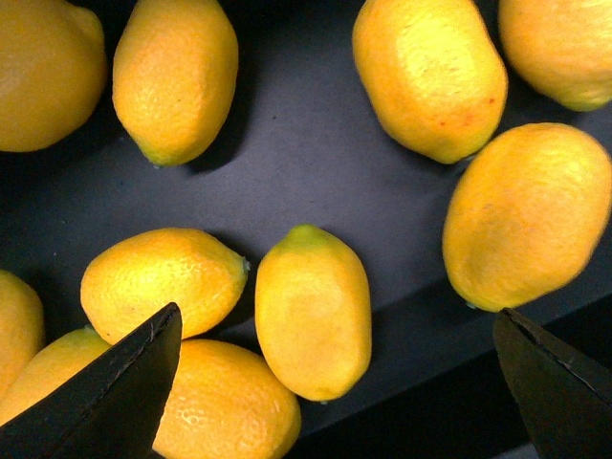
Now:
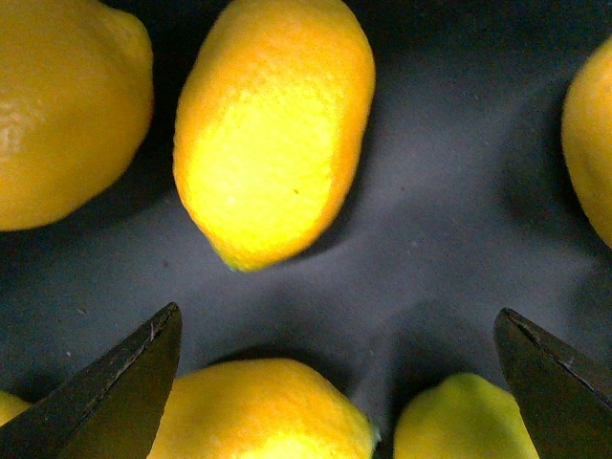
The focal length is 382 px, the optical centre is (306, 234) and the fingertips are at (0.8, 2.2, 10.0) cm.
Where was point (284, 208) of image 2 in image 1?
[173, 111]
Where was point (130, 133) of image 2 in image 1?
[89, 82]
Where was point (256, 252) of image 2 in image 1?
[162, 143]
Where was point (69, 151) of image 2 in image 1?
[49, 89]
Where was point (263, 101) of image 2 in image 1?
[155, 47]
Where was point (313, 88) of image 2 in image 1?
[183, 38]
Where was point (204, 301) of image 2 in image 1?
[147, 205]
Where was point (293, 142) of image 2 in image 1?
[174, 70]
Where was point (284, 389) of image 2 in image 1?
[184, 234]
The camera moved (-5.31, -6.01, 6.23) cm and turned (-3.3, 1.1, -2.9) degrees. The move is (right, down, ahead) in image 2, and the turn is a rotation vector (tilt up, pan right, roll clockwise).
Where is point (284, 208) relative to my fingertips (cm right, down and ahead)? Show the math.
Match in image 1: (173, 111)
Lens distortion: small
With the camera's turn undone = (173, 111) rotated by (3.3, -1.1, 2.9) degrees = (169, 78)
Shift in y = 78 - 208 = -130 px
Pixels from centre = 78 - 234 = -156 px
Depth = (focal length * move down - pixels from centre * move ahead) / shift = (382 * (-6.01) - (-156) * 6.23) / (-130) = (-2295.82 - (-971.88)) / (-130) = -1323.94 / (-130) = 10.2 cm
Right of the camera = (x - centre x) * depth / focal length = (284 - 306) * 10.2 / 382 = -0.6 cm
Down from the camera = (y - centre y) * depth / focal length = (208 - 234) * 10.2 / 382 = -0.7 cm
Offset = (right, down, depth) - fingertips = (-0.6, -0.7, 10.2) - (0.8, 2.2, 10.0) = (-1.4, -2.9, 0.2) cm
Would closing now pinch that exact spot? no
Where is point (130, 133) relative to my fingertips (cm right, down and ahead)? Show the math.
Match in image 1: (89, 82)
Lens distortion: small
With the camera's turn undone = (89, 82) rotated by (3.3, -1.1, 2.9) degrees = (82, 42)
Shift in y = 42 - 133 = -91 px
Pixels from centre = 42 - 234 = -192 px
Depth = (focal length * move down - pixels from centre * move ahead) / shift = (382 * (-6.01) - (-192) * 6.23) / (-91) = (-2295.82 - (-1196.16)) / (-91) = -1099.66 / (-91) = 12.1 cm
Right of the camera = (x - centre x) * depth / focal length = (130 - 306) * 12.1 / 382 = -5.6 cm
Down from the camera = (y - centre y) * depth / focal length = (133 - 234) * 12.1 / 382 = -3.2 cm
Offset = (right, down, depth) - fingertips = (-5.6, -3.2, 12.1) - (0.8, 2.2, 10.0) = (-6.4, -5.4, 2.1) cm
Would closing now pinch that exact spot? no
